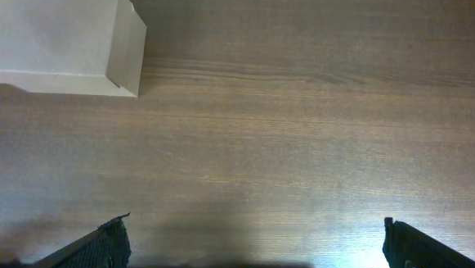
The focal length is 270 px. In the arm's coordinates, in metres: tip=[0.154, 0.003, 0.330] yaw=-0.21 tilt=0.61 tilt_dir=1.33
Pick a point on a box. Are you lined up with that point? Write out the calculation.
Box: pixel (73, 30)
Going straight down, the gripper lands at: (256, 195)
Error right in the image ≈ -0.257 m
Error up in the image ≈ 0.227 m
Image right, in the arm's axes = (cos(yaw), sin(yaw)) = (cos(-0.21), sin(-0.21)) = (0.978, -0.208)
Image up, in the arm's axes = (-sin(yaw), cos(yaw)) = (0.208, 0.978)
Move = error right · image right + error up · image up = -0.257 · (0.978, -0.208) + 0.227 · (0.208, 0.978) = (-0.204, 0.275) m
Target = tip + move = (0.154, 0.003) + (-0.204, 0.275) = (-0.050, 0.278) m
Distance to move = √((-0.204)² + 0.275²) = 0.342 m
Lined up (within 0.02 m)? 0.342 ≥ 0.02, so no
